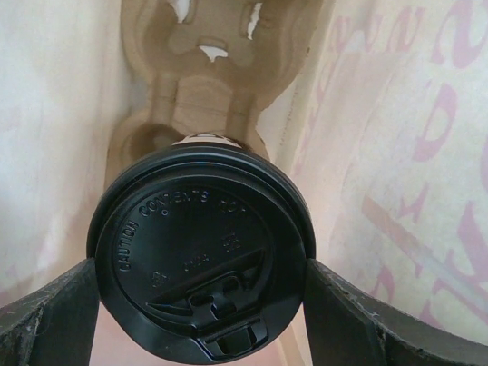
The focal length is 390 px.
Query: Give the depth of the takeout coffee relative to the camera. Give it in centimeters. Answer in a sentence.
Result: The takeout coffee lies at roughly 13.3 centimetres from the camera.
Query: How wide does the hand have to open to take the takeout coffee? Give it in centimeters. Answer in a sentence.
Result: The takeout coffee is approximately 7.5 centimetres in width.
